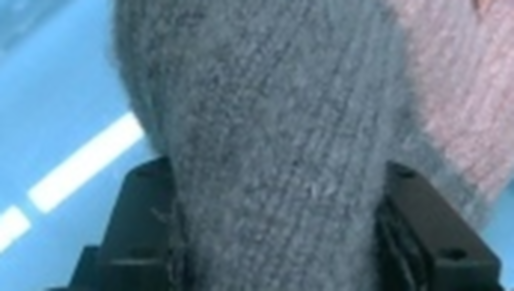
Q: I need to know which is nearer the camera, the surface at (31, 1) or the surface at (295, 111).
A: The surface at (295, 111) is the nearer one.
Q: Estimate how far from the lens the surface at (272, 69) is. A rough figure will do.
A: About 9 cm from the camera.
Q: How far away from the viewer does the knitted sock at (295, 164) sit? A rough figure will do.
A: Close to 9 cm.
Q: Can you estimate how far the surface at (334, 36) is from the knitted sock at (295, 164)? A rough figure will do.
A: That's roughly 2 cm.
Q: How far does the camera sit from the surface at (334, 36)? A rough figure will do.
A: Estimated at 9 cm.
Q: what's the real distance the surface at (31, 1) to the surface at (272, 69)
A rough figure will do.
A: Estimated: 15 cm.
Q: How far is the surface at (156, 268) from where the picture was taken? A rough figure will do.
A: About 8 cm from the camera.
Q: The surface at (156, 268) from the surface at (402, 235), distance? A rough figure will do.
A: 3 cm or so.
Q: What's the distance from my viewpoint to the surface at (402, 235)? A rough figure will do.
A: Somewhere near 9 cm.
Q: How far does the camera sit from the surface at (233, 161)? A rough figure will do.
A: It's roughly 9 cm from the lens.
